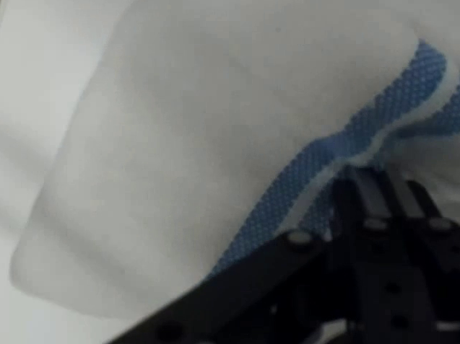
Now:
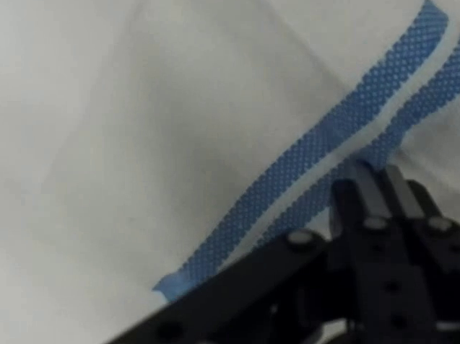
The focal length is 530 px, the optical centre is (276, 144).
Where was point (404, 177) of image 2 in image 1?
moved
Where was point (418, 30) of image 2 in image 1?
moved
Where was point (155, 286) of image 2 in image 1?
out of view
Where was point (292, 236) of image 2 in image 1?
on the gripper
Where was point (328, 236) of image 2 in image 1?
moved
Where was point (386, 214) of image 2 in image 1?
on the gripper
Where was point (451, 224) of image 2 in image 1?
on the gripper
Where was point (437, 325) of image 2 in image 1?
on the gripper
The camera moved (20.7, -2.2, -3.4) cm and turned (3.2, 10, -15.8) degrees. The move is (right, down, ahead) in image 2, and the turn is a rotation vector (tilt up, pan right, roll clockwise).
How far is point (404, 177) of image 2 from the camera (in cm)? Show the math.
In image 1: it moved, so can't triangulate
Depth ≈ 16.7 cm
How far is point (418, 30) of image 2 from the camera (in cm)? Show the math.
In image 1: it moved, so can't triangulate
Depth ≈ 15.5 cm
